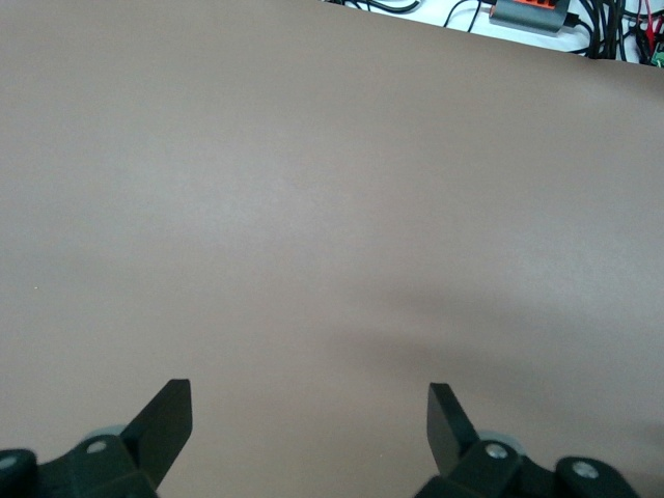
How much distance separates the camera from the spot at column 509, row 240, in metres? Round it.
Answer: 0.55 metres.
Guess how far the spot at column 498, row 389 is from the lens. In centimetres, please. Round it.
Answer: 55 centimetres.
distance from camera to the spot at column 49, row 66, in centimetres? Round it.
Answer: 58 centimetres.
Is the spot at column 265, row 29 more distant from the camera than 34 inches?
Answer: Nope.
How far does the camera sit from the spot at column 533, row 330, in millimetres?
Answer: 548 millimetres.
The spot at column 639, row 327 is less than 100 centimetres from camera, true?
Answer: Yep.
